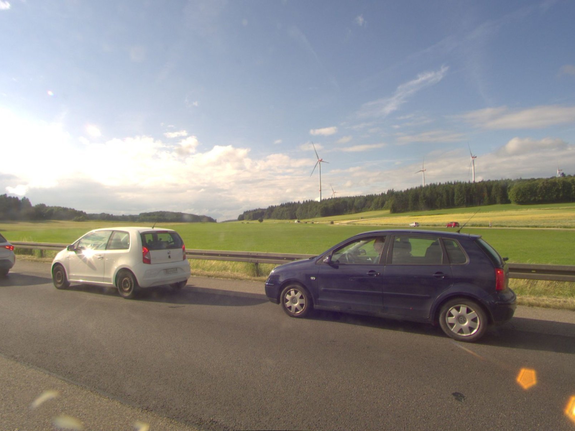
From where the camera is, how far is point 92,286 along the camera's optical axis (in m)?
8.55

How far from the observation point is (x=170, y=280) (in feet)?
25.0

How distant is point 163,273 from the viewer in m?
7.47

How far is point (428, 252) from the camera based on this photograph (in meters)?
5.79

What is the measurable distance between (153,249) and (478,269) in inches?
232

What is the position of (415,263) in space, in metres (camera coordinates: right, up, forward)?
(2.07, -0.75, 5.84)

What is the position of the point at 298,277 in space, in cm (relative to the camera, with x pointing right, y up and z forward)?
(18, -98, 579)

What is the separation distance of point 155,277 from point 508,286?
618cm

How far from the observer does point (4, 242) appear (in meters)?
9.96

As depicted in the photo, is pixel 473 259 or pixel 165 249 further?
pixel 165 249

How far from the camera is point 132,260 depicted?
23.5ft

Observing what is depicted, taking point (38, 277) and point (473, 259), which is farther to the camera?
point (38, 277)

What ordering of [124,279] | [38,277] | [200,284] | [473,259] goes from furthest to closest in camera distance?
[38,277] > [200,284] > [124,279] > [473,259]

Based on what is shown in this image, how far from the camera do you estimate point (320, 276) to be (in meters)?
5.63

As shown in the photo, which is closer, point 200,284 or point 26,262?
point 200,284

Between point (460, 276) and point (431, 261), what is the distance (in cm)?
92

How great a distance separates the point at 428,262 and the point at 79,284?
8.28 m

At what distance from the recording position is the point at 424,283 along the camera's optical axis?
16.0 feet

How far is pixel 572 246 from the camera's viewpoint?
130 feet

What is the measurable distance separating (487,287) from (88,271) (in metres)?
7.71

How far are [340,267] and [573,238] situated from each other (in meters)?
61.4

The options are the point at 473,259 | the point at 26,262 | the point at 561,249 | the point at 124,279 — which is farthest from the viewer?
the point at 561,249

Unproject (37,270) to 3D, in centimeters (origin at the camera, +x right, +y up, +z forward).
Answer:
(-861, -180, 1166)
